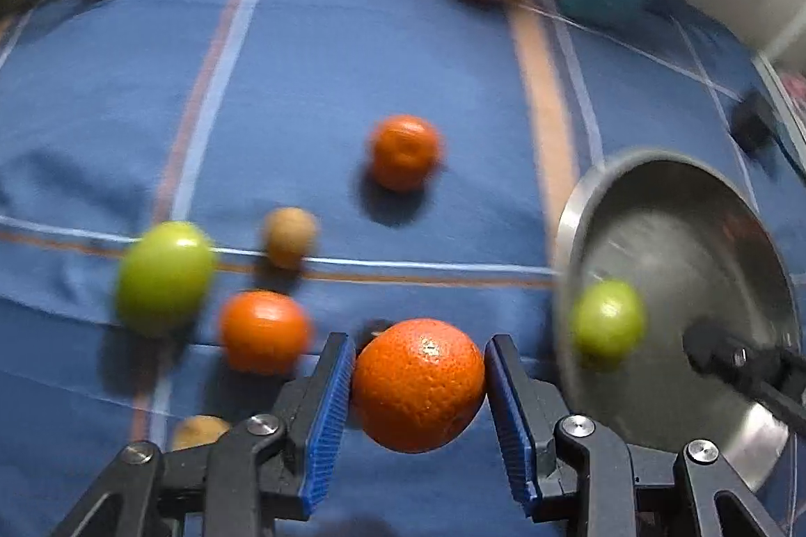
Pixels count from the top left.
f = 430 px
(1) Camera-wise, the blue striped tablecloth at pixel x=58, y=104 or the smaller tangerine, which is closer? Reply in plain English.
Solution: Between the smaller tangerine and the blue striped tablecloth, the nearer to the camera turns out to be the smaller tangerine.
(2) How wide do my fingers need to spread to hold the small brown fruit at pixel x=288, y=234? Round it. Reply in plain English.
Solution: The true width of the small brown fruit at pixel x=288, y=234 is 2 cm.
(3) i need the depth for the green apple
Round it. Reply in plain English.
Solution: The distance between the camera and the green apple comes out to 14 cm.
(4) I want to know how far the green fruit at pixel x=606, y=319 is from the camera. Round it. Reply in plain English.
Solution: The green fruit at pixel x=606, y=319 is at a depth of 18 cm.
